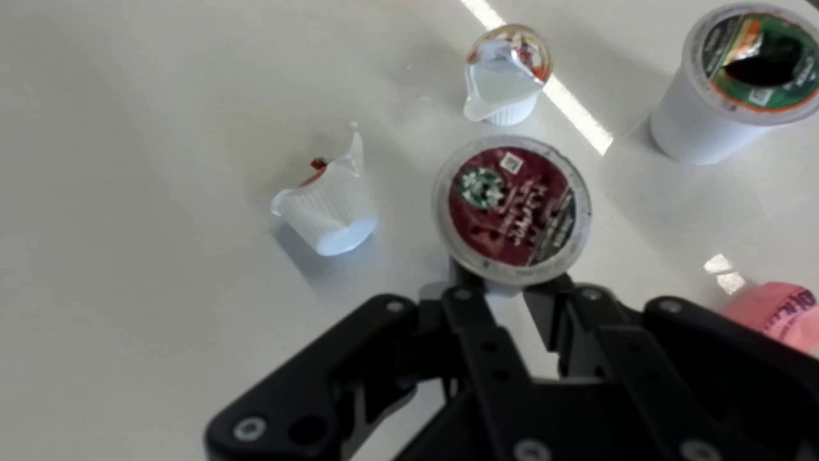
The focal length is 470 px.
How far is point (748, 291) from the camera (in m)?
0.181
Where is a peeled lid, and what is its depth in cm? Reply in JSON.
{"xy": [509, 80], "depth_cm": 18.0}
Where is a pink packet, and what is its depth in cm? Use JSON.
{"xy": [778, 314], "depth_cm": 16.8}
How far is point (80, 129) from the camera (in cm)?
22.6
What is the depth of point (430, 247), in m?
0.197
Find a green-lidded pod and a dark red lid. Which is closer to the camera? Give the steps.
Green-lidded pod: at (704, 121), depth: about 17.0 cm
Dark red lid: at (512, 205), depth: about 14.1 cm
Depths: 14.1 < 17.0
Closer to the camera: dark red lid
